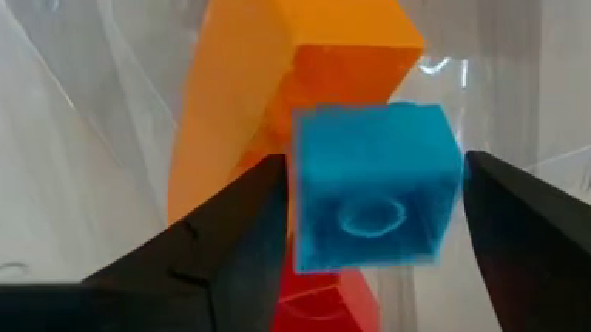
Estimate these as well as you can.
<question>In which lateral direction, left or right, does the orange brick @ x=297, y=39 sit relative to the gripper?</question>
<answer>From the hand's current position, the orange brick @ x=297, y=39 is to the left.</answer>
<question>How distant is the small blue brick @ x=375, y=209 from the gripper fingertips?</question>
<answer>Measured at the fingertips, my distance to the small blue brick @ x=375, y=209 is 17 mm.</answer>
